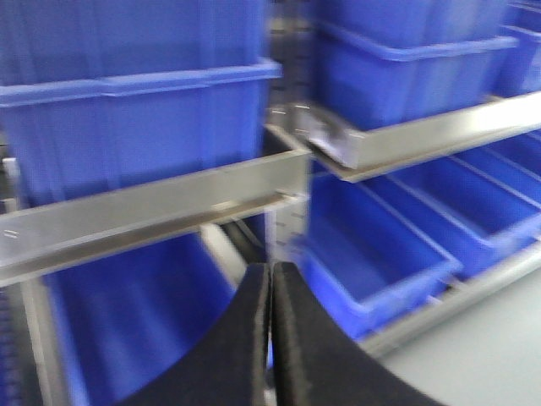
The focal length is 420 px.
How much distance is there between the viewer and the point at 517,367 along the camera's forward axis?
127.2cm

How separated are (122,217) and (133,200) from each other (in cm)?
3.1

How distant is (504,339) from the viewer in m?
1.376

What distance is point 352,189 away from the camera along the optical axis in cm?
140.1

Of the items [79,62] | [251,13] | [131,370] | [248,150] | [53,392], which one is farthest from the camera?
[131,370]

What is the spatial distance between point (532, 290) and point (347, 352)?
6.064 ft

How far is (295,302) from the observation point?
0.092 metres

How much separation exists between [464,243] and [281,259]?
59.8cm

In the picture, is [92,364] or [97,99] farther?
[92,364]

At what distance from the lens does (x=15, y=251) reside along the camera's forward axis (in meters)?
0.535

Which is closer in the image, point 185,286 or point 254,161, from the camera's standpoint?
point 254,161

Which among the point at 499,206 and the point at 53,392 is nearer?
the point at 53,392

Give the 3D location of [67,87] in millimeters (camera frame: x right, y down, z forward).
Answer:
(-224, -115, 468)

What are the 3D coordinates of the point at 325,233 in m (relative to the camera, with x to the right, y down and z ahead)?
(0.195, 0.150, 1.442)

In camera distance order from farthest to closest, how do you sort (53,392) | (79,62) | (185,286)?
1. (185,286)
2. (53,392)
3. (79,62)

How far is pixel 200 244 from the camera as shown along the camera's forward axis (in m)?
1.094

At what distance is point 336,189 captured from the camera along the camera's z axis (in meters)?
1.464

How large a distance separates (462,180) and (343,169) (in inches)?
36.29

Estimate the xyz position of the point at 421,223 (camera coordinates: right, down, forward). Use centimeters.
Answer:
(49.2, 10.7, 134.6)

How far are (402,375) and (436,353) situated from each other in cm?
15.4

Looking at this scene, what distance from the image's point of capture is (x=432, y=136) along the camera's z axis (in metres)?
0.898

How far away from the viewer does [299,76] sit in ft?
2.805

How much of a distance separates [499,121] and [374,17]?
0.487 meters
